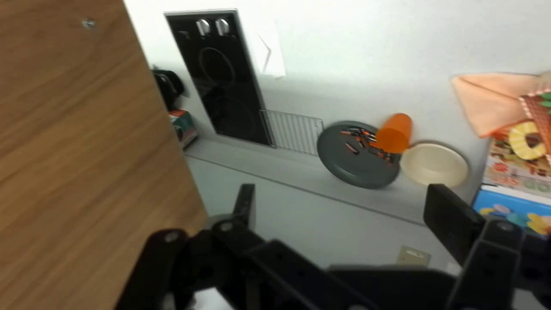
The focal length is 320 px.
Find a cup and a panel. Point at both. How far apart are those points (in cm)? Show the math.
Cup: at (393, 134), depth ≈ 74.2 cm
Panel: at (94, 129), depth ≈ 27.5 cm
Offset in the image plane ≈ 43.5 cm
Depth offset = 74.2 - 27.5 = 46.7 cm
Distance = sqrt(offset in the image plane^2 + depth offset^2) = sqrt(43.5^2 + 46.7^2) = 63.8 cm
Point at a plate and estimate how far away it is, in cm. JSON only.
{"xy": [353, 170], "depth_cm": 99.0}
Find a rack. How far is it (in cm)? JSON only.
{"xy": [297, 131], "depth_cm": 103.9}
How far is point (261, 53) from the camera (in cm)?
89.6
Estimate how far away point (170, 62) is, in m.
1.168
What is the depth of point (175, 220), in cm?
42.2
